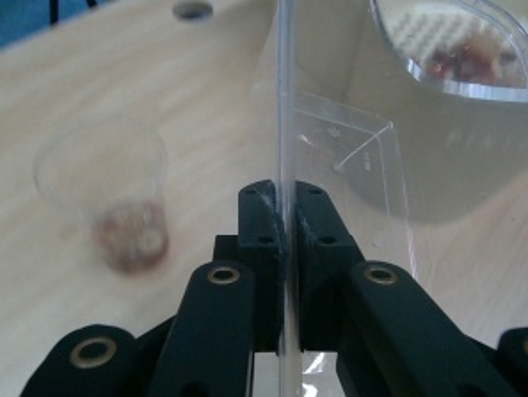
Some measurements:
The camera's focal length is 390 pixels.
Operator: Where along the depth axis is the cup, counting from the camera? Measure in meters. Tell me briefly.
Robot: The distance between the lens and the cup is 0.330 metres.
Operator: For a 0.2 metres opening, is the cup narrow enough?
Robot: yes
